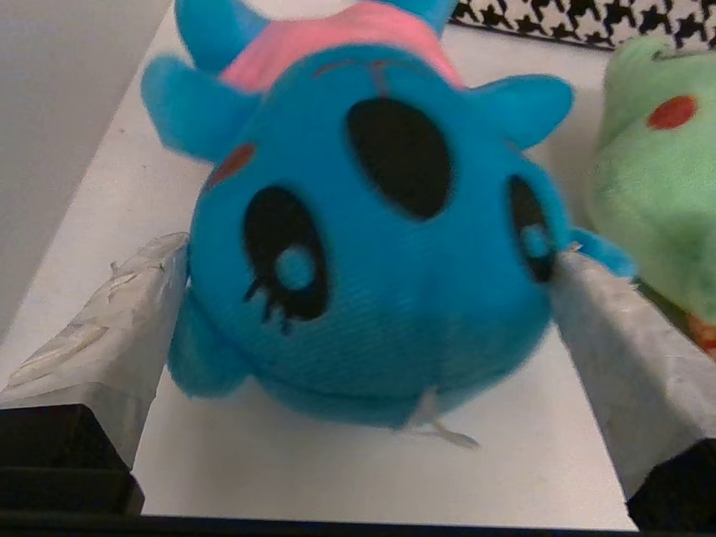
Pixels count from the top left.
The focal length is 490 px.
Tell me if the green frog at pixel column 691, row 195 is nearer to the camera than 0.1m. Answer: nope
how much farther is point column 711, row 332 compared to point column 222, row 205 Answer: 0.07m
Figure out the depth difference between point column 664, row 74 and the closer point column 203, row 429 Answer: 0.05m
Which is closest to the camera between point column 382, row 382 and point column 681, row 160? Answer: point column 382, row 382
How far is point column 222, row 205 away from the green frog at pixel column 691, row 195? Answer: 0.17m
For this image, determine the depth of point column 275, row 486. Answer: 0.15m
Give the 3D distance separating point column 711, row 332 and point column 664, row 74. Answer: 0.10m
